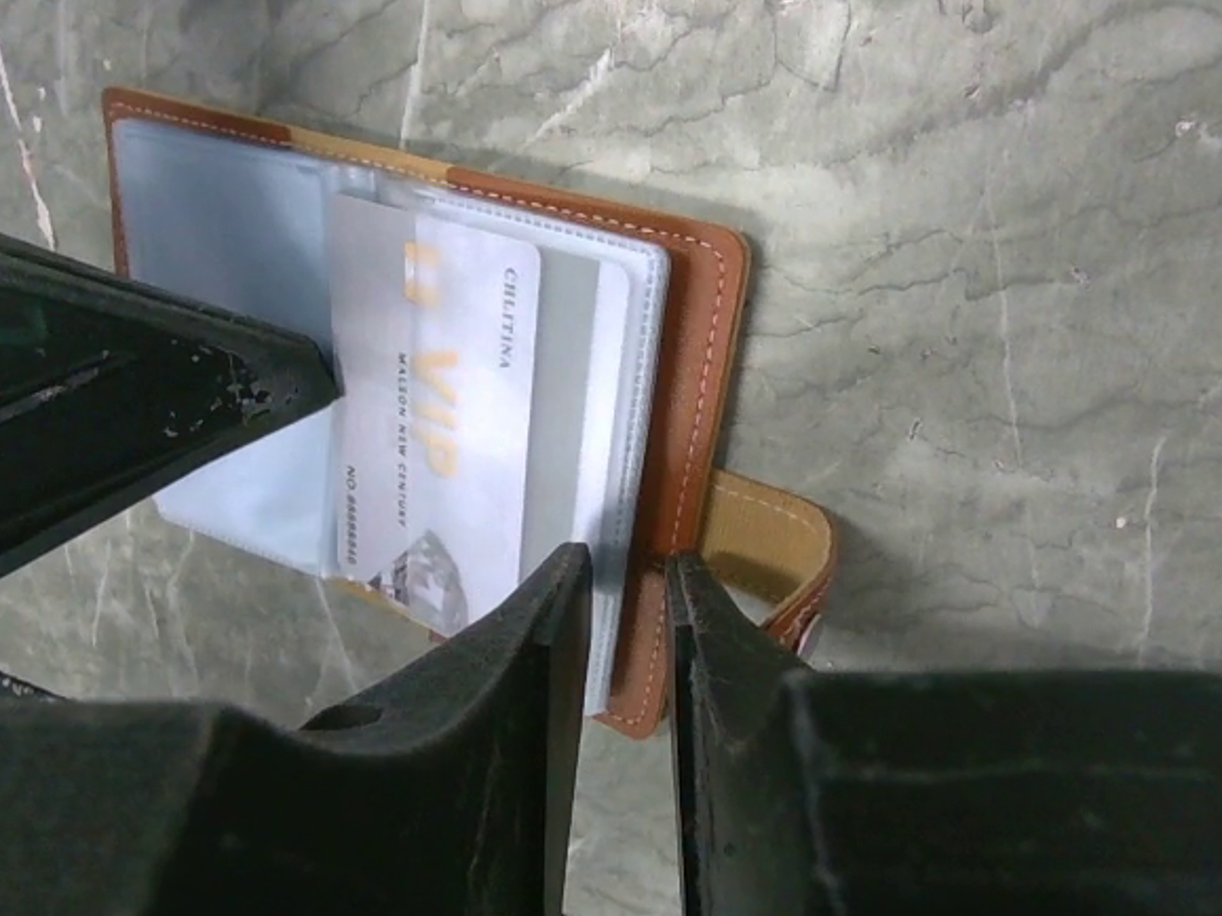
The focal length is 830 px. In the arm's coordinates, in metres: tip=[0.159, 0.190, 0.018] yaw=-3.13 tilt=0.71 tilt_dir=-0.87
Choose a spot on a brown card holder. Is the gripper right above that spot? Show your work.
Brown card holder: at (767, 541)
Going straight down, the gripper lands at: (644, 554)
Error right in the picture ≈ 0.020 m
Error up in the picture ≈ 0.005 m
Picture right, in the arm's axes = (cos(yaw), sin(yaw)) = (cos(-3.13), sin(-3.13)) = (-1.000, -0.012)
Picture up, in the arm's axes = (-sin(yaw), cos(yaw)) = (0.012, -1.000)
Move = error right × picture right + error up × picture up = 0.020 × (-1.000, -0.012) + 0.005 × (0.012, -1.000) = (-0.020, -0.005) m
New position = tip + move = (0.159, 0.190) + (-0.020, -0.005) = (0.139, 0.185) m
Distance to move = √((-0.020)² + (-0.005)²) = 0.021 m
Lined up (within 0.02 m)? 0.021 ≥ 0.02, so no
